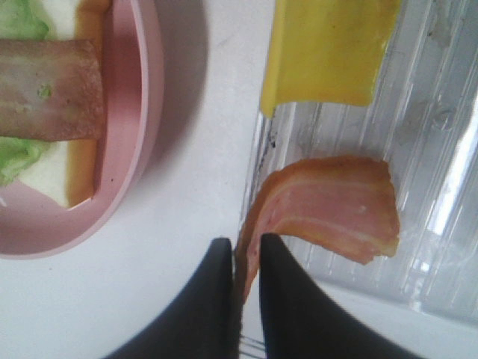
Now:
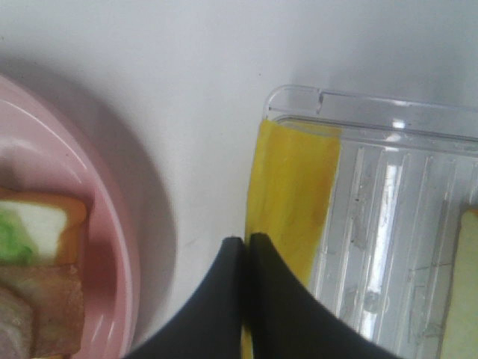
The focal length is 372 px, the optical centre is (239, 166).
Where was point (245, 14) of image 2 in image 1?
out of view
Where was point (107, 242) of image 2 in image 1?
[131, 33]
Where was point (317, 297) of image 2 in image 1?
[373, 110]
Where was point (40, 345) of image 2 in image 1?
[60, 128]
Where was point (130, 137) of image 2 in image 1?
out of view
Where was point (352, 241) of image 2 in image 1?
[430, 34]
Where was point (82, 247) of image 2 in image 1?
[104, 35]
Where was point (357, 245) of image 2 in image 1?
[436, 39]
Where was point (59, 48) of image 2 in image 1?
out of view
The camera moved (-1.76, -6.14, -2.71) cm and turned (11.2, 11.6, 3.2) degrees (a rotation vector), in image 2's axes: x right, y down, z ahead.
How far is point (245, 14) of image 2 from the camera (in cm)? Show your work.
In image 1: out of view, so can't triangulate
Estimated depth: about 18.1 cm
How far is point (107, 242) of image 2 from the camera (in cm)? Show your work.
In image 1: (131, 33)
Lens distortion: small
Corrected for the turn = (131, 33) rotated by (-11.2, -11.6, -3.2) degrees = (45, 112)
Shift in y = 112 - 242 = -130 px
Pixels from centre = 112 - 166 = -54 px
Depth = (focal length * move down - pixels from centre * move ahead) / shift = (372 * (-6.14) - (-54) * (-2.71)) / (-130) = (-2284.08 - 146.34) / (-130) = -2430.42 / (-130) = 18.7 cm
